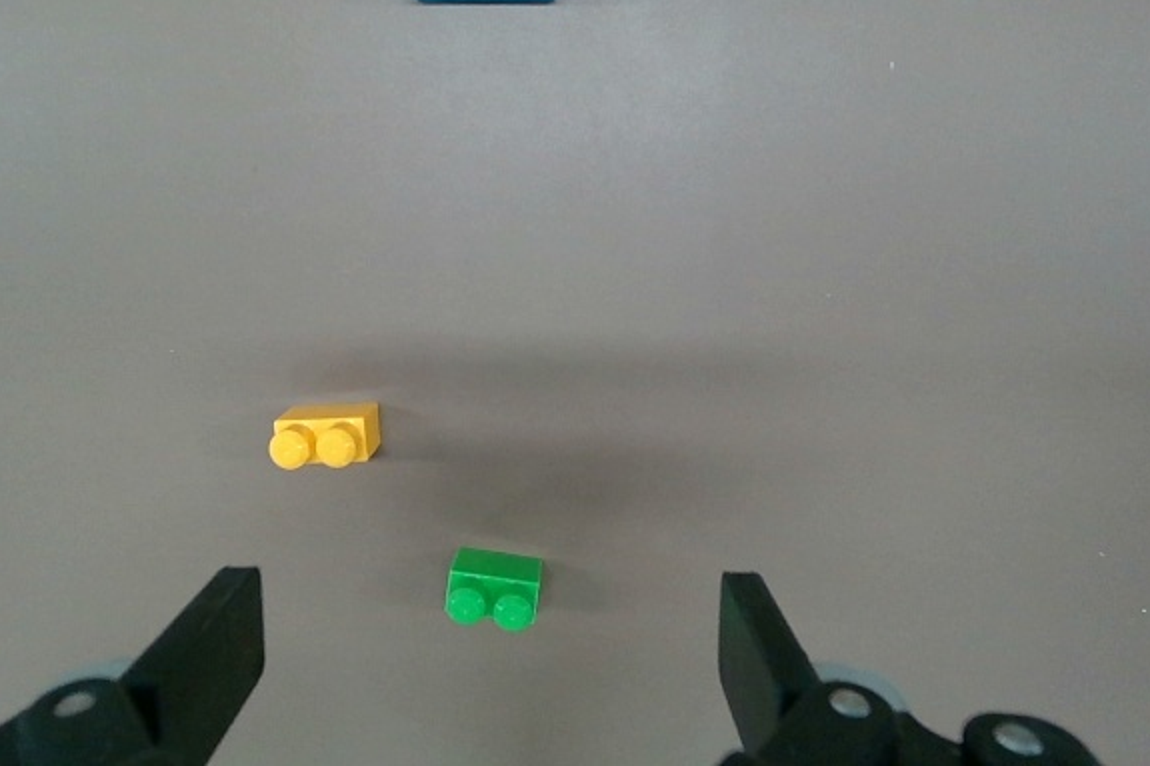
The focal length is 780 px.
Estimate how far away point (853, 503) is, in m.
0.553
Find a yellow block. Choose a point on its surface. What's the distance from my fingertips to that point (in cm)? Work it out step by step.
Where the fingertips would meet: at (495, 587), depth ≈ 16.4 cm
Yellow block: at (335, 435), depth ≈ 50.2 cm
Ahead = object depth - fingertip depth = 50.2 - 16.4 = 33.8 cm
Right of the fingertips ≈ -12.5 cm
Down from the fingertips ≈ 2.9 cm
Total distance = sqrt(ahead^2 + right^2 + down^2) = sqrt(33.8^2 + (-12.5)^2 + 2.9^2) = 36.2 cm
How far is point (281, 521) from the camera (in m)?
0.569
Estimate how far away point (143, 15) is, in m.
0.523
